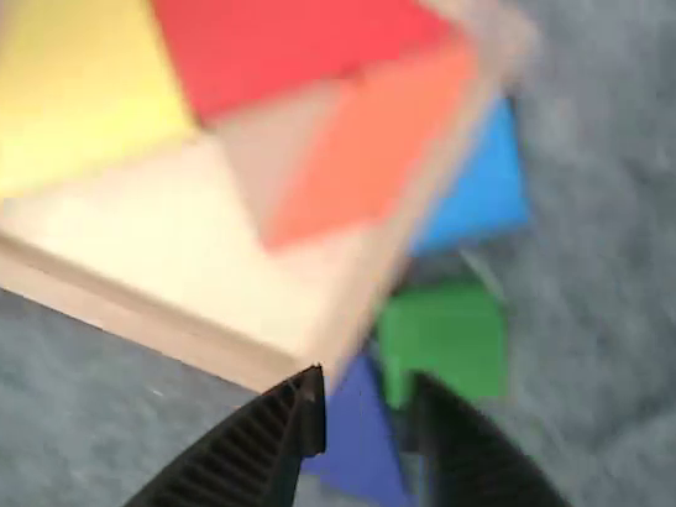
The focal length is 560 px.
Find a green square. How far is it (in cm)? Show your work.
Pixel: (443, 330)
Endpoints: (380, 349), (505, 339)
Apparent size = sqrt((505 - 380)^2 + (349 - 339)^2) = 125 px
Actual size ≈ 3.6 cm
Distance from the camera = focal length * actual size / apparent size = 560 * 3.6 / 125 = 16.1 cm
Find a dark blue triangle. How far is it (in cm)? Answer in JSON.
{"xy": [361, 464], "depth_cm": 17.3}
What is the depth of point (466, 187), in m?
0.15
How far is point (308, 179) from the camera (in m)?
0.14
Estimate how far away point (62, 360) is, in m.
0.17
